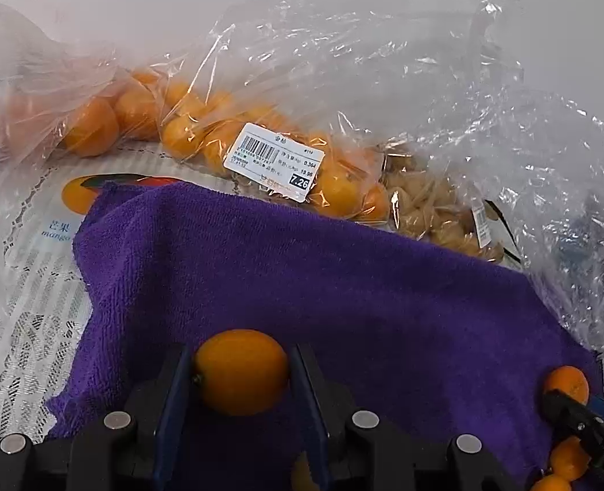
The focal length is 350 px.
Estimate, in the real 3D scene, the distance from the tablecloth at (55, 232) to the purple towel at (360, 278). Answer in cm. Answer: 16.6 centimeters
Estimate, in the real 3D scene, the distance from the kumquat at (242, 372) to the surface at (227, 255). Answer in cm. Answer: 6.7 centimeters
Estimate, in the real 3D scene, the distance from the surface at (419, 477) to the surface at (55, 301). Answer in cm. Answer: 15.5 centimeters
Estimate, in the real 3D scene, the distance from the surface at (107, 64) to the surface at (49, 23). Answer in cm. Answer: 11.7 centimeters
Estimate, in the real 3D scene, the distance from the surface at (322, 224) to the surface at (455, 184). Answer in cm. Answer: 13.9 centimeters
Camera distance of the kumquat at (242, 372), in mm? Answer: 106 millimeters
